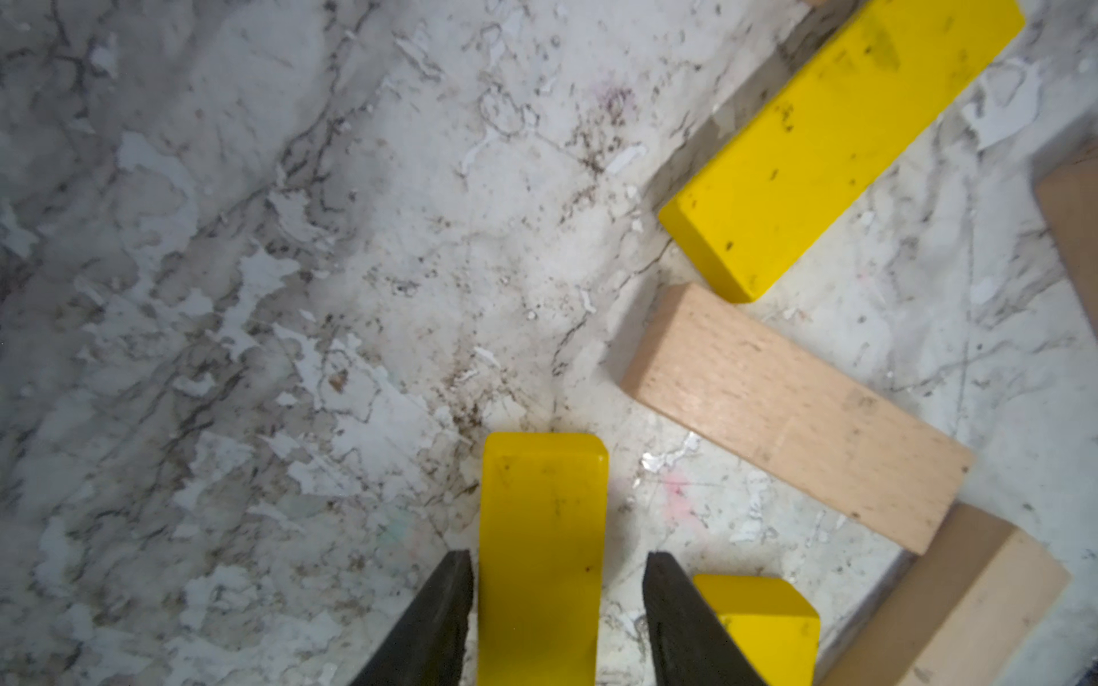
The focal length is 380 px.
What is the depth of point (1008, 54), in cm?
10.6
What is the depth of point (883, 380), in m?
0.111
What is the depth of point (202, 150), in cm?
9.1
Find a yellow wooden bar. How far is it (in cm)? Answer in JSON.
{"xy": [768, 618], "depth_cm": 9.7}
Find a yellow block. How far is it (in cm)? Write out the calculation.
Position in the image: (905, 55)
Endpoints: (794, 76), (886, 168)
Size in the image = sqrt((886 - 794)^2 + (168 - 76)^2) = 130 px
True size: about 3.0 cm
Distance = focal length * true size / size in the image = 380 * 3.0 / 130 = 8.8 cm
